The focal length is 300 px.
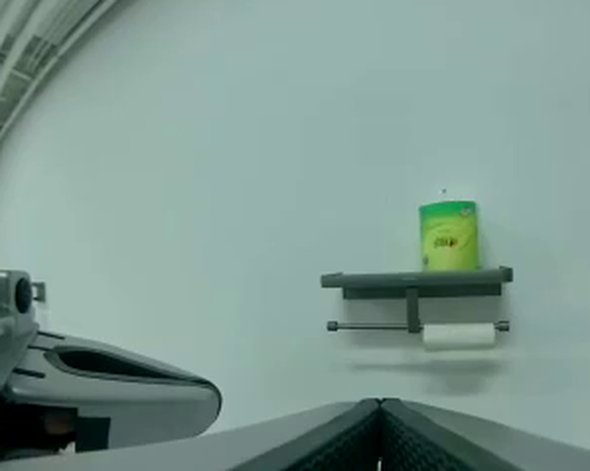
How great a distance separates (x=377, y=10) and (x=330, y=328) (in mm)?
684

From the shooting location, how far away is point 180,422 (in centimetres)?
14.8

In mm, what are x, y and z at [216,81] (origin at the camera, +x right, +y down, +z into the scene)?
(-233, -420, 803)

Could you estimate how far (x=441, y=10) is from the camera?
497 mm

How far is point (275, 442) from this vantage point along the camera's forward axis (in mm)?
72

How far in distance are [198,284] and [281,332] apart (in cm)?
26.1

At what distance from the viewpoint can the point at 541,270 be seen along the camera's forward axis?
36.7 centimetres

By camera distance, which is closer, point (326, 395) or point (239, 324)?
point (326, 395)

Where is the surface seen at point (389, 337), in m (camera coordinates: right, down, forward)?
(0.162, 0.185, 0.493)

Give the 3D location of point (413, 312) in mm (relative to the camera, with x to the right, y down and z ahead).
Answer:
(169, 114, 402)

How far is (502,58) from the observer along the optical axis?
425mm

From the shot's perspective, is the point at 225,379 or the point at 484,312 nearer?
the point at 484,312

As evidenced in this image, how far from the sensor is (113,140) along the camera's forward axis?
3.530 ft

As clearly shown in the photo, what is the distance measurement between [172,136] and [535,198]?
922 mm

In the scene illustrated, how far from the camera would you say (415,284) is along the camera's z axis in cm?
39.2

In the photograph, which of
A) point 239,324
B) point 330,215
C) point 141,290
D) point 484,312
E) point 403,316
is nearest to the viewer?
point 484,312

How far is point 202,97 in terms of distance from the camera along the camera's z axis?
82.4 cm

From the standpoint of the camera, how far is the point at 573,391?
12.26 inches

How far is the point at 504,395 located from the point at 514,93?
21.45 inches

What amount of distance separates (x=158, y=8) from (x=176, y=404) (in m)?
1.50

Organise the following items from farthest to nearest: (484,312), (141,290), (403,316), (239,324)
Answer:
1. (141,290)
2. (239,324)
3. (403,316)
4. (484,312)

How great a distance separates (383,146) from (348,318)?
332 mm

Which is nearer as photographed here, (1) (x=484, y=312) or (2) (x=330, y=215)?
(1) (x=484, y=312)
